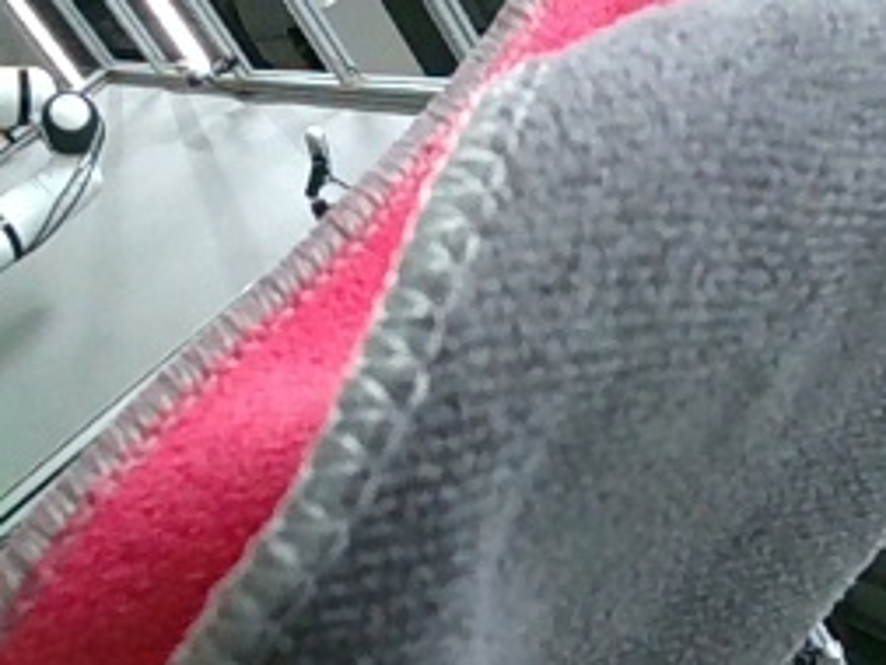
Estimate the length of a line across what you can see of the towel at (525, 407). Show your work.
Real size ≈ 8.1 cm
Endpoints: (317, 236), (799, 631)
Apparent size = √((799 − 317)² + (631 − 236)²) = 623 px
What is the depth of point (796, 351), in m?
0.150
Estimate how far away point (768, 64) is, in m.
0.138
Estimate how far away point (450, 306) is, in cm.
11.6
